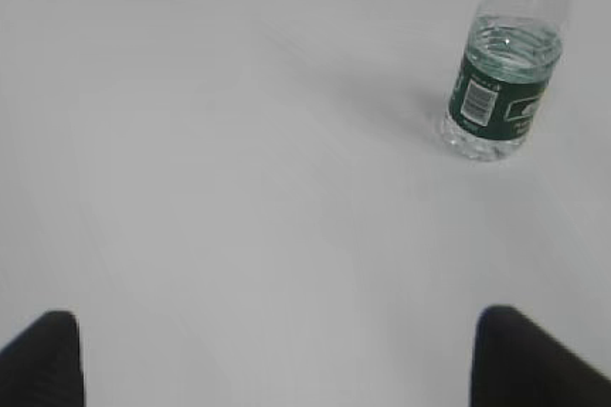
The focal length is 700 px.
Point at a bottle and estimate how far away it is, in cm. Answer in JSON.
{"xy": [513, 44], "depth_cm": 44.4}
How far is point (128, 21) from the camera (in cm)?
61.7
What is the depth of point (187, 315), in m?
0.413
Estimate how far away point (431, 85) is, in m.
0.564
